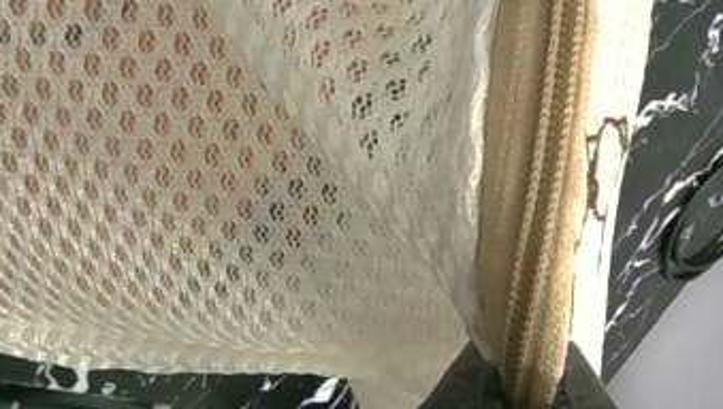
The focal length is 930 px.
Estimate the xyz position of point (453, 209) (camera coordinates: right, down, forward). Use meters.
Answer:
(0.013, 0.001, 0.127)

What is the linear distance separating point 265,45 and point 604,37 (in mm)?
68

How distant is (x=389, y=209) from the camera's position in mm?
152

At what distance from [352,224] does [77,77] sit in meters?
0.060

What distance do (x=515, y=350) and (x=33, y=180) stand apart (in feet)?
0.365

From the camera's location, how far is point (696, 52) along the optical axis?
0.560 meters

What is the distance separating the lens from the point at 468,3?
0.130m

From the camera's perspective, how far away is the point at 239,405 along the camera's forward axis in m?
0.479

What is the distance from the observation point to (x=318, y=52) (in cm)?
16.2

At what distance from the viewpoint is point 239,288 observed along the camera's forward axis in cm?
18.8

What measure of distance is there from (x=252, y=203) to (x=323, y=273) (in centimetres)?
1.9

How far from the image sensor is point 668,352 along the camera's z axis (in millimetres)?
803

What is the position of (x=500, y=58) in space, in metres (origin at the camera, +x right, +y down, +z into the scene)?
(0.018, -0.019, 0.121)

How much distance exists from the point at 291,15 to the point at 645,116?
17.48 inches

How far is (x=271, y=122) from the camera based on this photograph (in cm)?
17.4

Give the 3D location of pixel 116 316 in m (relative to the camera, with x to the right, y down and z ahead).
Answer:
(-0.049, 0.023, 0.203)

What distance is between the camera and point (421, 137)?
142 mm

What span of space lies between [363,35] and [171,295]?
7.3cm
